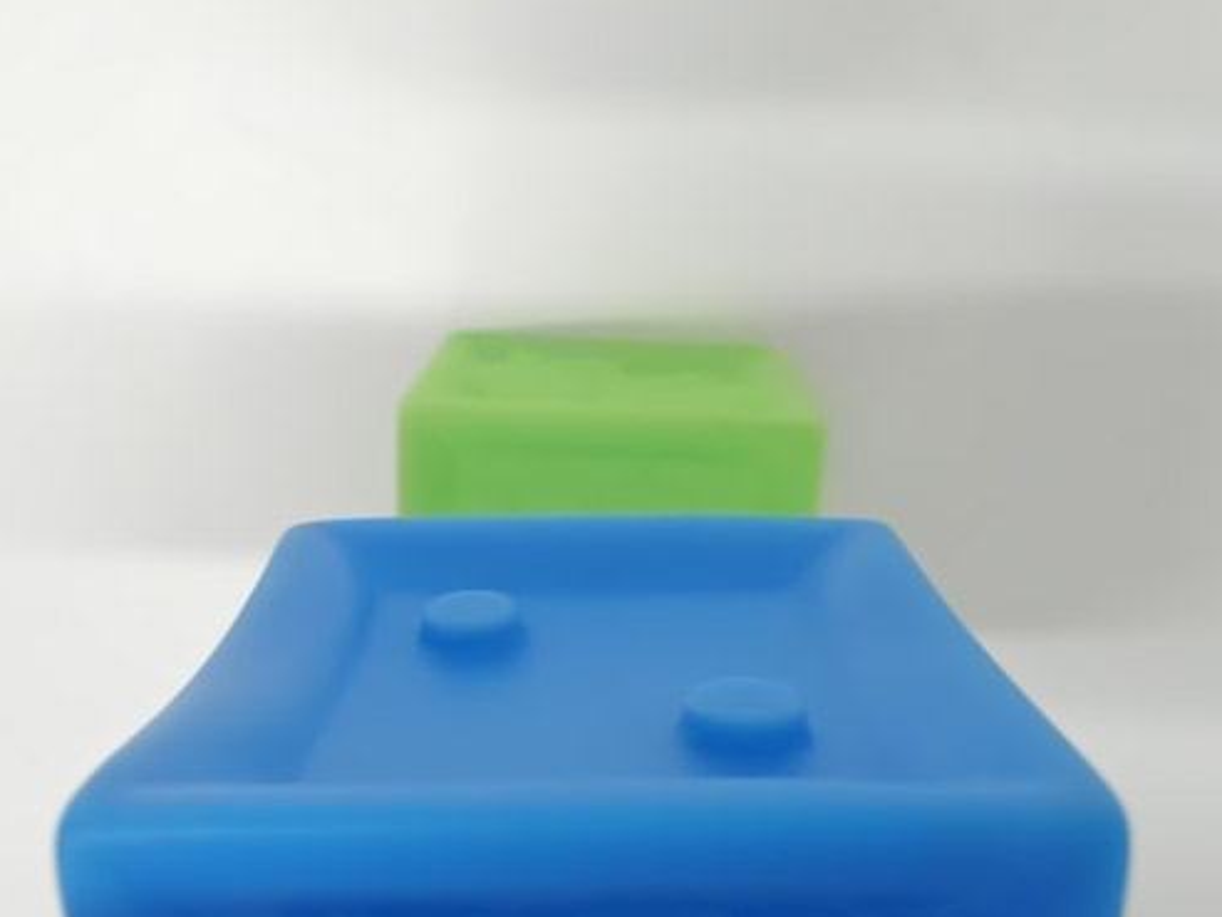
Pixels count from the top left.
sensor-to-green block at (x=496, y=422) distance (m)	0.157
